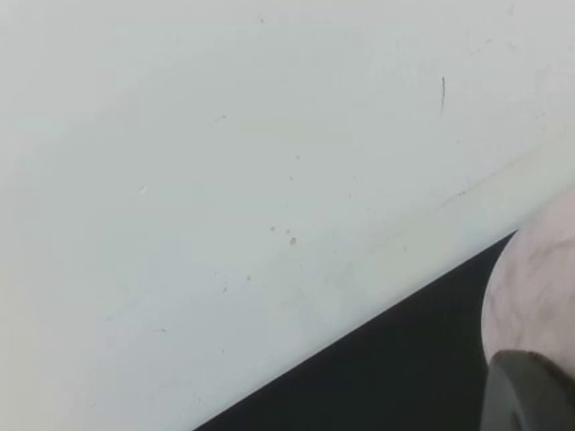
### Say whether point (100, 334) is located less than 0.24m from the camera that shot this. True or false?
False.

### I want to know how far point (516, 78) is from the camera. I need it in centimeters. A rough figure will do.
About 62cm.

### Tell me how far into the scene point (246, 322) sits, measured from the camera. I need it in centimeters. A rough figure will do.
About 61cm.

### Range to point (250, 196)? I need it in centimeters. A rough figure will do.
About 56cm.

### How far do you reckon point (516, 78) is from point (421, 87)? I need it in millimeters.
About 84mm.

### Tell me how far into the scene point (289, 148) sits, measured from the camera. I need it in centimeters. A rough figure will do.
About 56cm.

